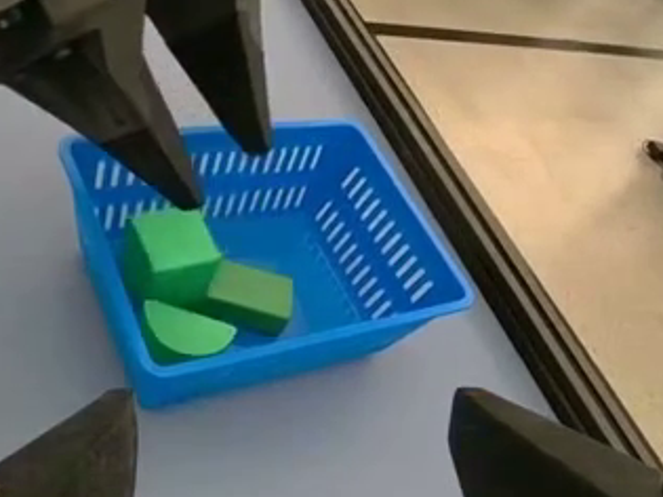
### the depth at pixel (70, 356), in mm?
259 mm

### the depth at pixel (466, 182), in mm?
419 mm

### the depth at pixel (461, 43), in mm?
2485 mm

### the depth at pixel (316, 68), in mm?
464 mm

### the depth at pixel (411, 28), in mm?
2417 mm

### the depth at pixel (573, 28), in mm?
2954 mm

